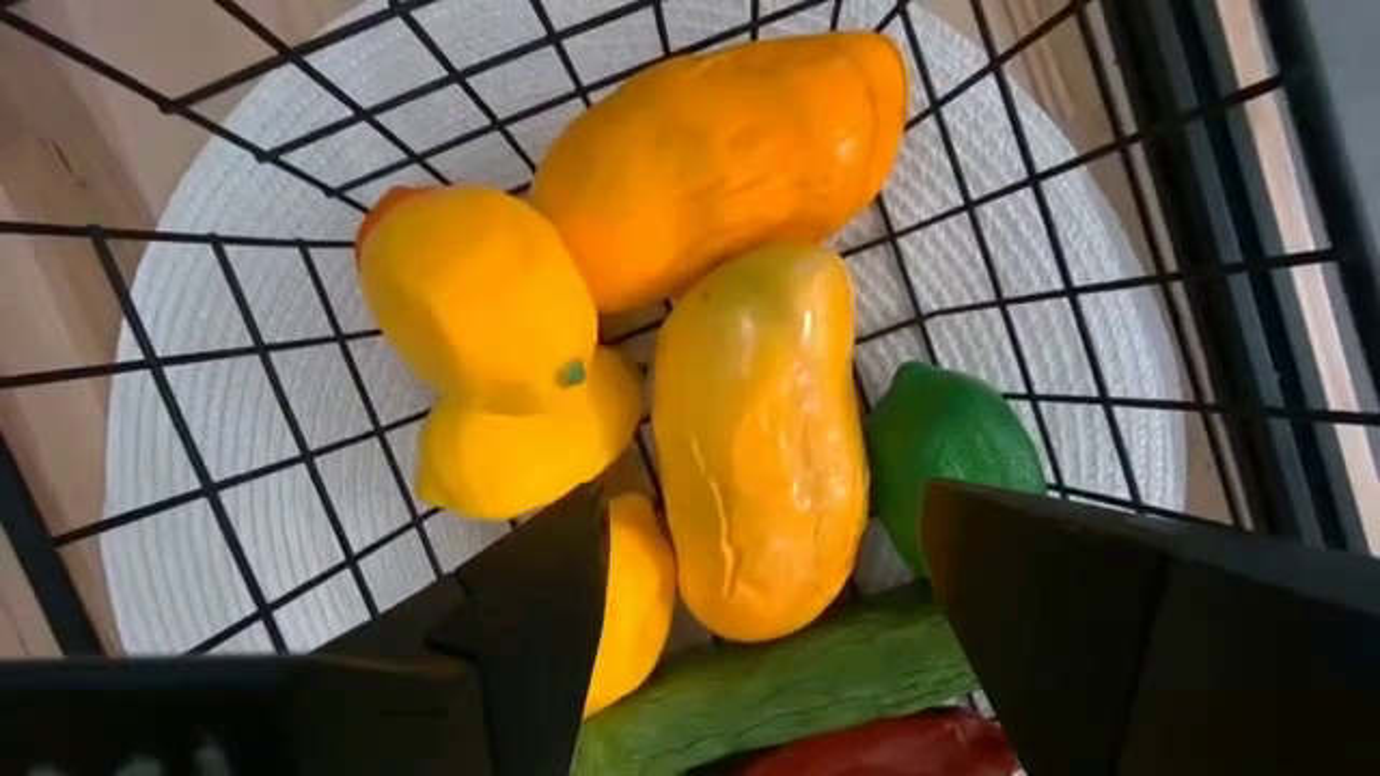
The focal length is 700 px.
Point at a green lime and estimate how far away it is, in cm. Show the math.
Location: (947, 440)
Opposite edges: (873, 499), (1008, 403)
Size in the image = √((1008 − 873)² + (499 − 403)²) = 166 px
Actual size ≈ 4.7 cm
Depth = focal length × actual size ÷ size in the image = 700 × 4.7 ÷ 166 = 19.8 cm
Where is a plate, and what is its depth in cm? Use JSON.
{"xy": [177, 565], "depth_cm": 24.8}
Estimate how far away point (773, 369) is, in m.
0.177
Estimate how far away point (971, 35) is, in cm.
23.3
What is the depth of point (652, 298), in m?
0.190
